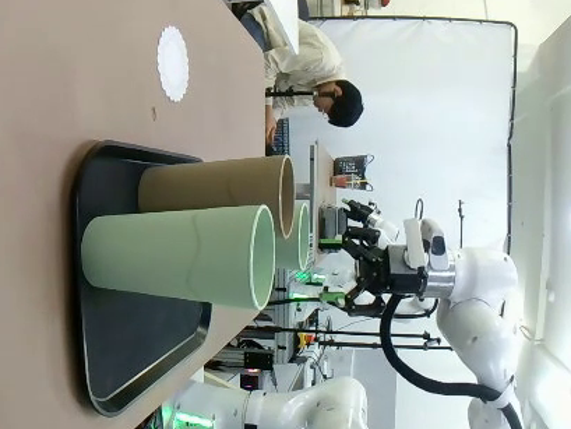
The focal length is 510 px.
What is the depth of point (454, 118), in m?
3.092
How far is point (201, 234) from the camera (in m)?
0.374
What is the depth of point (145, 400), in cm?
58.3
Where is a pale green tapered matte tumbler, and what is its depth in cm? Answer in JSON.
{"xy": [203, 253], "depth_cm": 37.1}
